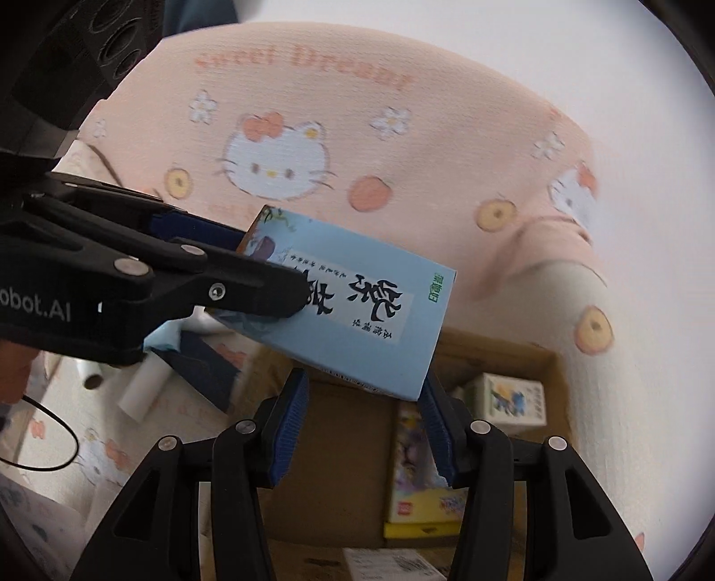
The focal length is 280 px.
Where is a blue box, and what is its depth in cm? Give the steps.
Pixel: (368, 325)
Edges: (309, 364), (360, 235)
Span in the image = sqrt((360 - 309)**2 + (364 - 235)**2) = 139 px
Real span ~ 5.7 cm
Distance from the camera = focal length * real span / span in the image = 280 * 5.7 / 139 = 11.5 cm
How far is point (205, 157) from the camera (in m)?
0.383
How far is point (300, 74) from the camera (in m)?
0.316
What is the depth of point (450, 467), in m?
0.064
